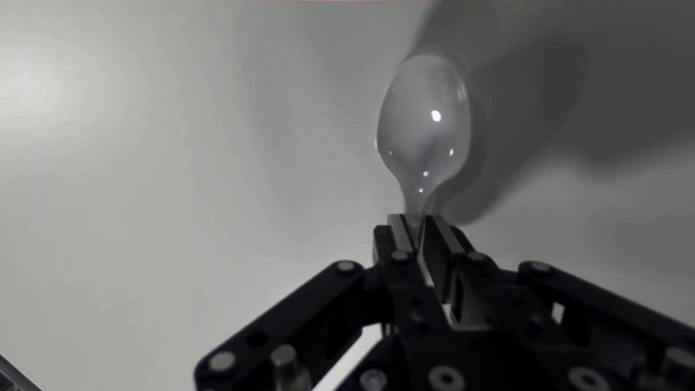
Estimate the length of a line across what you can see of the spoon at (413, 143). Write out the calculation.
Actual size ≈ 4.0 cm
Edge pixels: (376, 138), (469, 153)
Size in pixels = sqrt((469 - 376)^2 + (153 - 138)^2) = 94 px
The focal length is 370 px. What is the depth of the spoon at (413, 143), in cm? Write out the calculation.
Depth = focal length * actual size / size in pixels = 370 * 4.0 / 94 = 15.7 cm
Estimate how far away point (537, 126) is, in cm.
14.2
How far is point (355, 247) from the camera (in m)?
0.194
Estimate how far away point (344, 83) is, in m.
0.163
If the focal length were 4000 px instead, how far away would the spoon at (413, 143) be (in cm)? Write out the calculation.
Depth = focal length * actual size / size in pixels = 4000 * 4.0 / 94 = 170.2 cm
